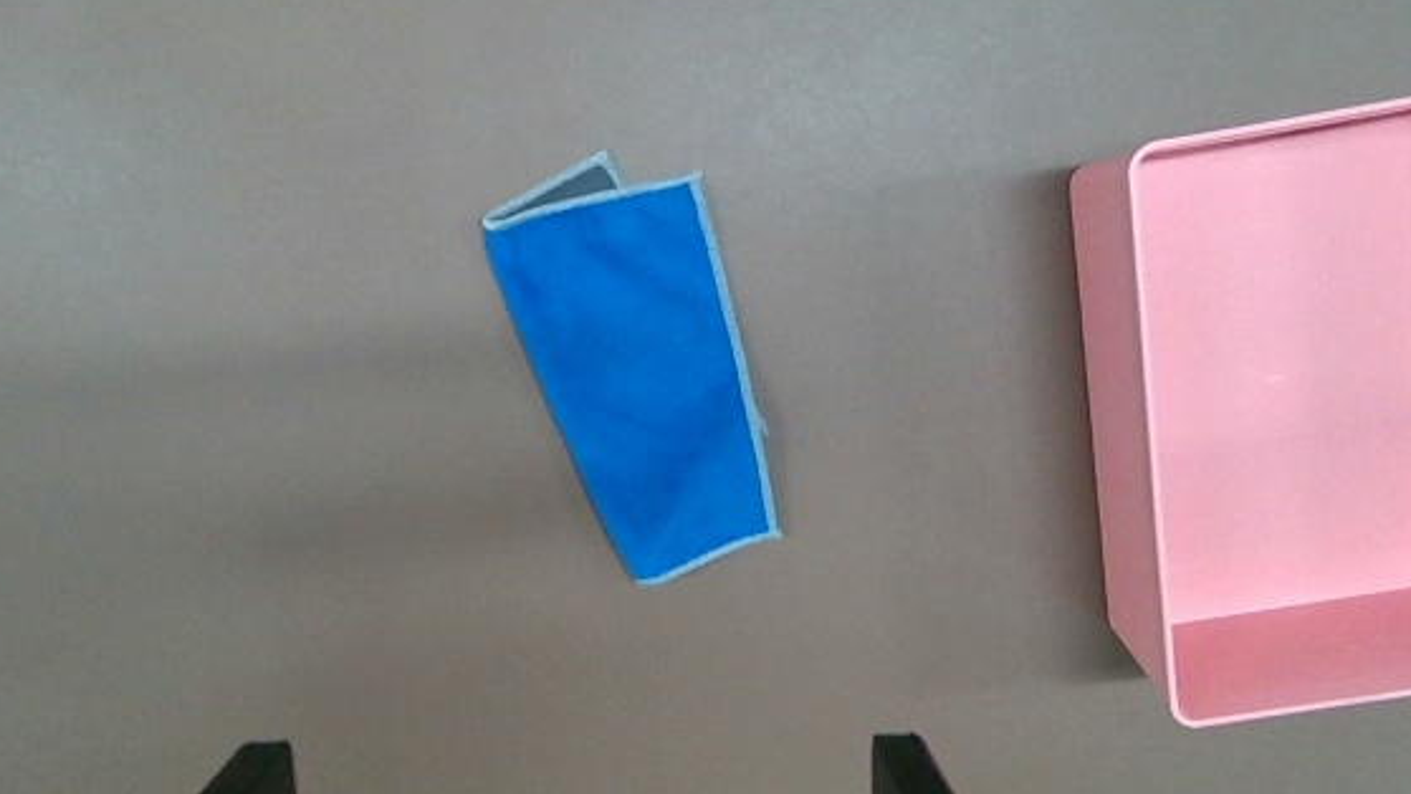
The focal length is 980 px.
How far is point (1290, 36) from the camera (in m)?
0.56
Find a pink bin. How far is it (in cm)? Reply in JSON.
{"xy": [1268, 317], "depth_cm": 58.6}
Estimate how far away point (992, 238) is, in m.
0.59
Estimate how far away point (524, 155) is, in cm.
58.5
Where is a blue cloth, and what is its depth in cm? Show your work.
Pixel: (610, 276)
Edge pixels: (574, 167), (723, 551)
Apparent span = sqrt((723 - 574)^2 + (551 - 167)^2) = 412 px
Physical span ≈ 25.5 cm
Depth = focal length * physical span / apparent span = 980 * 25.5 / 412 = 60.7 cm
